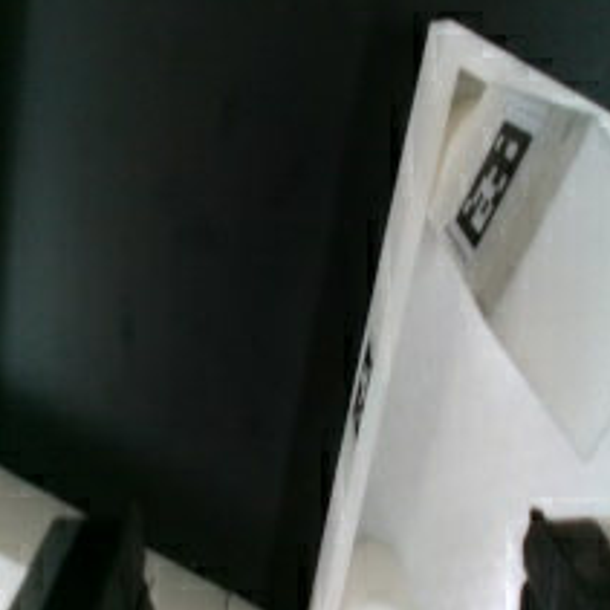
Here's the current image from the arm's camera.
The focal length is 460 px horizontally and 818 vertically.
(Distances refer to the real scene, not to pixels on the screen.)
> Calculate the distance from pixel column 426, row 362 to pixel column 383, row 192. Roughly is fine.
about 45 mm
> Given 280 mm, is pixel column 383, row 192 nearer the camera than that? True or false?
true
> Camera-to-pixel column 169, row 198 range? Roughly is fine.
about 193 mm
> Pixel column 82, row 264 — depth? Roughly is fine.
about 200 mm
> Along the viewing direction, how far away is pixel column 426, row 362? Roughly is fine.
about 194 mm
